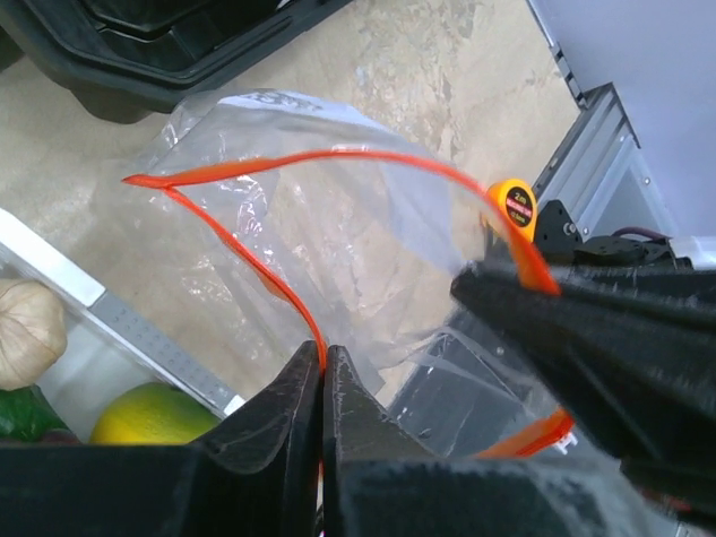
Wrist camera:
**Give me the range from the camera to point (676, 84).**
562 mm

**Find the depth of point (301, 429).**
84 mm

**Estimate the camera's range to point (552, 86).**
549 mm

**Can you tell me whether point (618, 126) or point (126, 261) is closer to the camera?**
point (126, 261)

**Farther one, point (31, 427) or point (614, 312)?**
point (31, 427)

